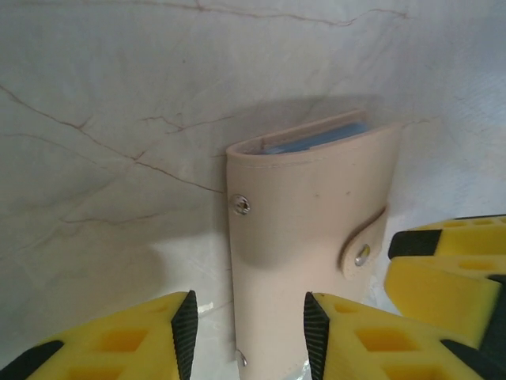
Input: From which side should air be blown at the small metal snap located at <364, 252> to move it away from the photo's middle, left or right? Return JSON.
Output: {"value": "left"}
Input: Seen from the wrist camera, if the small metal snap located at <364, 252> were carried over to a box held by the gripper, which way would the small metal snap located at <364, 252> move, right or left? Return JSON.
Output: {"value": "left"}
